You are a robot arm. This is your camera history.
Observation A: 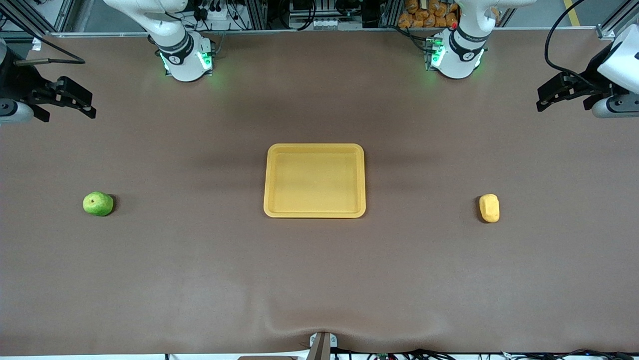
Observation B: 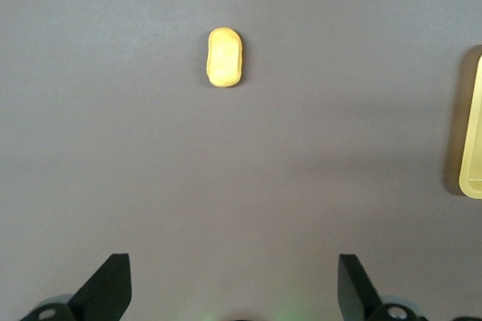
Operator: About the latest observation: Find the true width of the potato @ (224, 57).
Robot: 5.6 cm
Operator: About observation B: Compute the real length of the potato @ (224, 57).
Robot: 9.3 cm
